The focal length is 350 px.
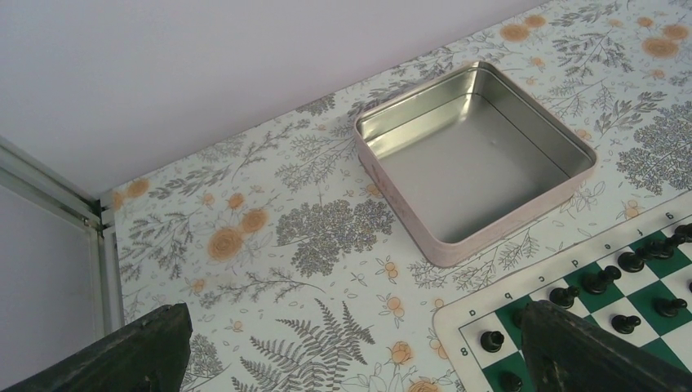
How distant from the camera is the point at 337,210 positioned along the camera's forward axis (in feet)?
1.310

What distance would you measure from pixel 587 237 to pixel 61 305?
56.0 cm

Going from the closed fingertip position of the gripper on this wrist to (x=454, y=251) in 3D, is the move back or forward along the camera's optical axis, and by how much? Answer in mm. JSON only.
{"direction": "forward", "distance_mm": 215}

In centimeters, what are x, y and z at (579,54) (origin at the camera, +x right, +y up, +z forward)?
(31.5, 19.1, 47.4)

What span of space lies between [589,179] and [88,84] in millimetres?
543

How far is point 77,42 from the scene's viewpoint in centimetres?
33.5

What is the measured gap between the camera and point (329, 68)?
1.564 feet

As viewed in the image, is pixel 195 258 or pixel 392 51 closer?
pixel 195 258

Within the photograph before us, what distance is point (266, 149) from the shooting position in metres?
0.460

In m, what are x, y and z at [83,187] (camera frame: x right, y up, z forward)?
(-0.345, 0.010, 0.457)

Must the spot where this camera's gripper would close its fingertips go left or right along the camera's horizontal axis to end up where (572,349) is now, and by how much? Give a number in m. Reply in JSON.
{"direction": "right", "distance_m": 0.045}

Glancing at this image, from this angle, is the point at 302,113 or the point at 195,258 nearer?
the point at 195,258

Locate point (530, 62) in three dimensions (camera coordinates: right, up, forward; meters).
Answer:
(0.249, 0.181, 0.478)

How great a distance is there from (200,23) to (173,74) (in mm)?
68

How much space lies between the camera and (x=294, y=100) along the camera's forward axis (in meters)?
0.494

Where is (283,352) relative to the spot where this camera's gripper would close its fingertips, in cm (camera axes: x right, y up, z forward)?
(-6.2, -11.3, 23.4)

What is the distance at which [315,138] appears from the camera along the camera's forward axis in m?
0.459

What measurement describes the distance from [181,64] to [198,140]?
11.3 cm

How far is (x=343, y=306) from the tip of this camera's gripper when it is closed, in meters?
0.259

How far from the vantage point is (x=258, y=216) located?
0.409 meters

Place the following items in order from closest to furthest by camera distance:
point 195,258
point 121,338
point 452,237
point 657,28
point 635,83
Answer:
1. point 121,338
2. point 452,237
3. point 195,258
4. point 635,83
5. point 657,28

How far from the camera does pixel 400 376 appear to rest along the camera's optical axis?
0.307 m

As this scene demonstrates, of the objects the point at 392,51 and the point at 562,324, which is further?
the point at 392,51

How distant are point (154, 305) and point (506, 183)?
40.2 cm

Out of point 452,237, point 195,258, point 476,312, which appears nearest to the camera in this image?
point 476,312

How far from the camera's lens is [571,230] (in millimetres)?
353

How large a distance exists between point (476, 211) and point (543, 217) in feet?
0.217
